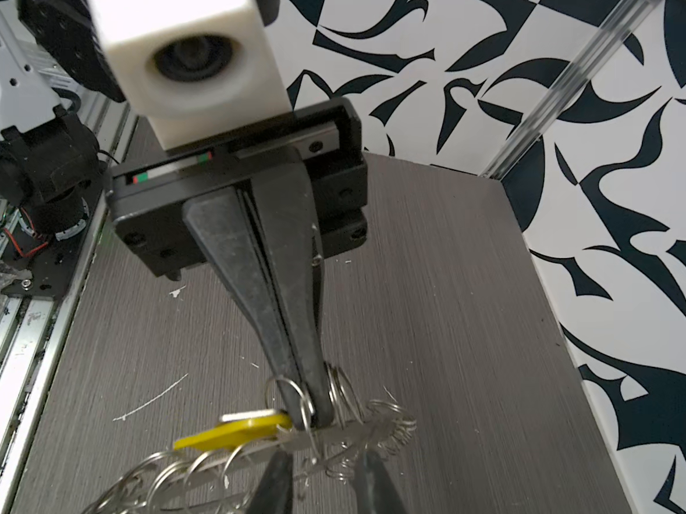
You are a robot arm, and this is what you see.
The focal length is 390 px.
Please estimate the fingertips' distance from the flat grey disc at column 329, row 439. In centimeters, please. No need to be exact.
3 cm.
